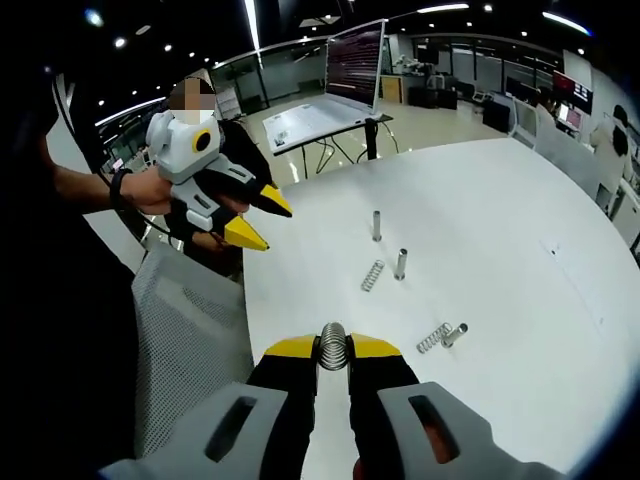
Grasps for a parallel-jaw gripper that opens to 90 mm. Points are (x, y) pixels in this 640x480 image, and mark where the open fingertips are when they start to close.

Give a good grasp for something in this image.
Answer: [[437, 336], [470, 335]]

